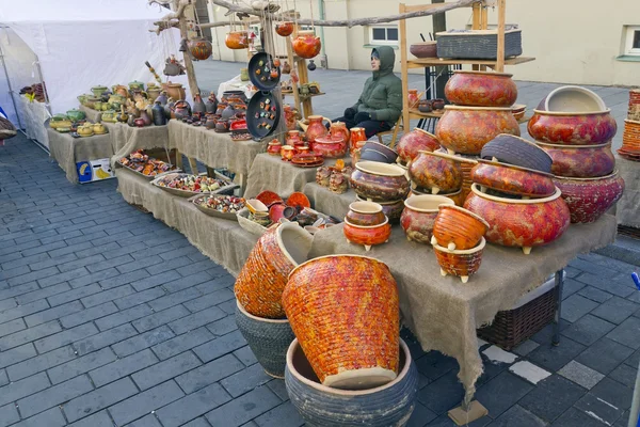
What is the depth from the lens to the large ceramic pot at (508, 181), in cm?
218.9
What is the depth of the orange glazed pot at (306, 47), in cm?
433.6
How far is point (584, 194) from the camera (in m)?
2.492
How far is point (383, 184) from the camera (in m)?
2.613
